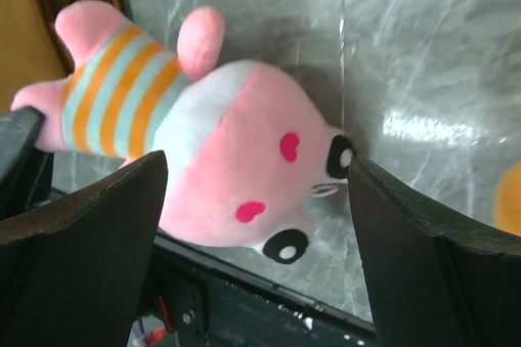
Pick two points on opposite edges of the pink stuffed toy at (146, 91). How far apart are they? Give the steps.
True size ≈ 17.8 cm
Endpoints: (56, 31), (305, 197)
Apparent size = sqrt((305 - 56)^2 + (197 - 31)^2) = 299 px
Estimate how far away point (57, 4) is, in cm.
35.4
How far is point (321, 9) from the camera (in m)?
0.257
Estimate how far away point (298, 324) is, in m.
0.327
